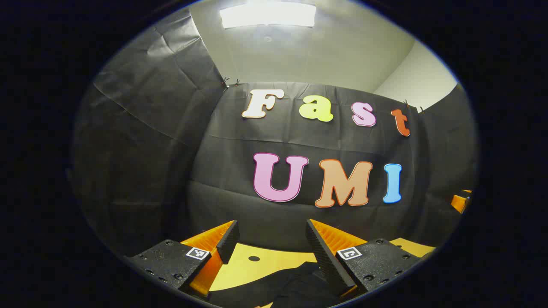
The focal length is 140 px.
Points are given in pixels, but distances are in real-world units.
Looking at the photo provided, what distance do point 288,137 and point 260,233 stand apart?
0.630 m

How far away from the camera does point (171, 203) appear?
540 millimetres

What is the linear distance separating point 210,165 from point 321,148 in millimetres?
663

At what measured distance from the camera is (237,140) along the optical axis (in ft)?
2.694

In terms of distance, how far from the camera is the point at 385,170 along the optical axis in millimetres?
616

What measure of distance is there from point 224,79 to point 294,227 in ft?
4.670

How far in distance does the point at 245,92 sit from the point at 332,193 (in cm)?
106.0

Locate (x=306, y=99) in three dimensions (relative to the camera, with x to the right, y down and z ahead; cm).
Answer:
(22.9, -44.8, 86.6)

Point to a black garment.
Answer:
(287, 284)

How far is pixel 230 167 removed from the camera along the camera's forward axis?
75.3 cm

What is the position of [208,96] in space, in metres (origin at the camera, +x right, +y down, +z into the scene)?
(-0.488, -0.506, 0.846)

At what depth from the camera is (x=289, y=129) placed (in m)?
0.797

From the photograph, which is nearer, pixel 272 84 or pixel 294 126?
pixel 294 126

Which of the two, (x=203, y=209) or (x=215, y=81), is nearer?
(x=203, y=209)

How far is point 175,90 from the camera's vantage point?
19.17 inches

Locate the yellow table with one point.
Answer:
(248, 267)

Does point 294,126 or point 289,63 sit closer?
point 294,126

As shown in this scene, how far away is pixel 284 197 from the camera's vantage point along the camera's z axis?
2.170 feet

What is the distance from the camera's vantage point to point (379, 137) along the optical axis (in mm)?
691
